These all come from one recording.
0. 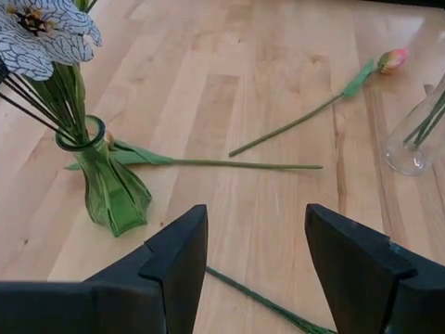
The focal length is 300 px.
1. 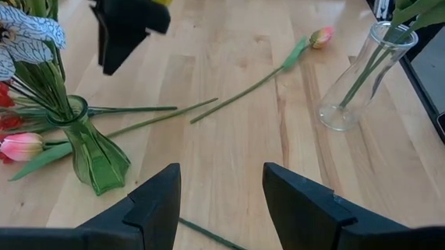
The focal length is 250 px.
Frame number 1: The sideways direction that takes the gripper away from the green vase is right.
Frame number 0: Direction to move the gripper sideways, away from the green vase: right.
